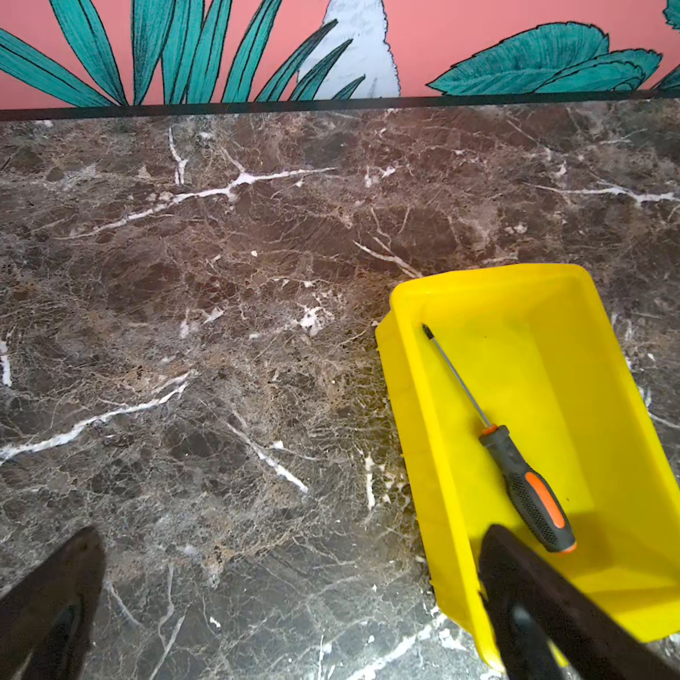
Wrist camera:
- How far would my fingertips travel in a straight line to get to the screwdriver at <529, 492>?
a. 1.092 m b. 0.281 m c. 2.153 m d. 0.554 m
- b
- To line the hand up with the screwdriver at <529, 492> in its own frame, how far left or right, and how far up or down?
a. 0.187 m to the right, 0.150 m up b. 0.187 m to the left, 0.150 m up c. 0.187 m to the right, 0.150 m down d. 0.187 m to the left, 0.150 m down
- c
